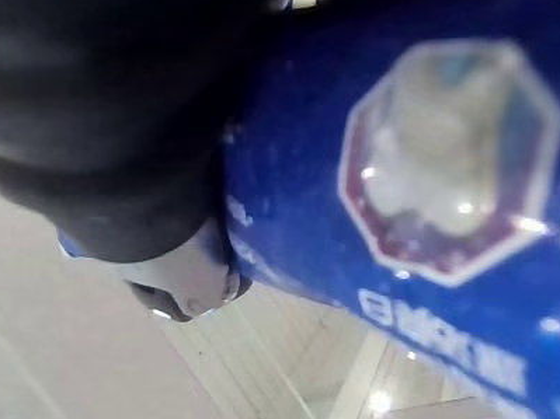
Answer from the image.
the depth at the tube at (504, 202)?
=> 4.8 centimeters or so.
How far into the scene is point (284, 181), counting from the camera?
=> It's 7.5 centimeters away.
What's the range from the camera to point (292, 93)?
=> Looks like 7.1 centimeters.
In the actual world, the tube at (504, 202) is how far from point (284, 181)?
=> About 3.7 centimeters, straight-line.
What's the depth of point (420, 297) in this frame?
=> 6.1 centimeters or so.
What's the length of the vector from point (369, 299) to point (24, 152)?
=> Around 5.9 centimeters, point to point.
